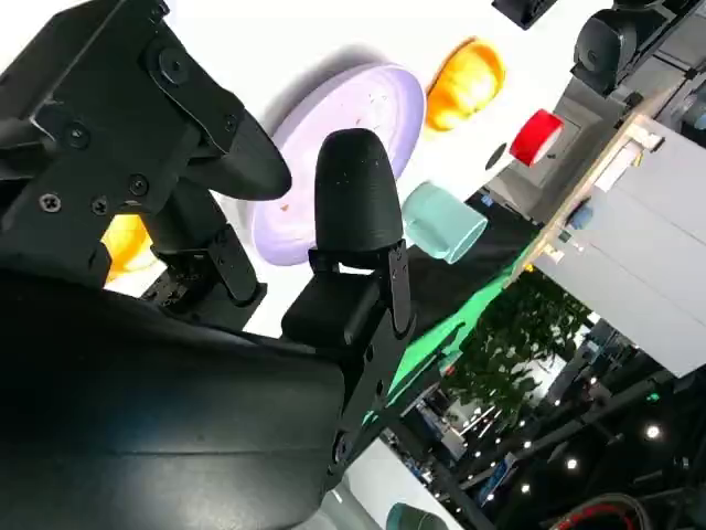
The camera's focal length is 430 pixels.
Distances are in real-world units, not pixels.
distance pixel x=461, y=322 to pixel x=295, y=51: 1.06 metres
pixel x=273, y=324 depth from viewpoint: 0.52 metres
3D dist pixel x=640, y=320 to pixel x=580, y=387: 2.01 metres
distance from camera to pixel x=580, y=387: 3.99 metres
